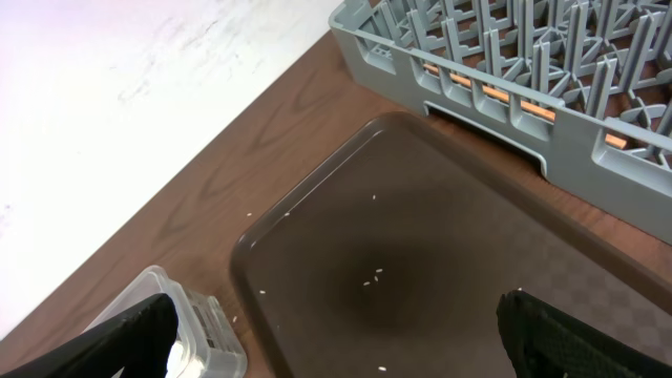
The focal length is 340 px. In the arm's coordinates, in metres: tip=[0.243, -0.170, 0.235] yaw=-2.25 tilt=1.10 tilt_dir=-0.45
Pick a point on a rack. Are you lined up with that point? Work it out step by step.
Rack: at (620, 172)
Going straight down, the gripper lands: below the picture
Gap right in the picture ≈ 0.152 m
Gap up in the picture ≈ 0.127 m
Picture right, in the arm's axes = (cos(yaw), sin(yaw)) = (cos(-2.25), sin(-2.25)) = (-0.628, -0.778)
Picture up, in the arm's axes = (-sin(yaw), cos(yaw)) = (0.778, -0.628)
Move = gap right · picture right + gap up · picture up = 0.152 · (-0.628, -0.778) + 0.127 · (0.778, -0.628) = (0.003, -0.198) m
Target = tip + move = (0.243, -0.170) + (0.003, -0.198) = (0.246, -0.368) m
Length of the move = √(0.003² + (-0.198)²) = 0.198 m
Lined up (within 0.02 m)? 0.198 ≥ 0.02, so no
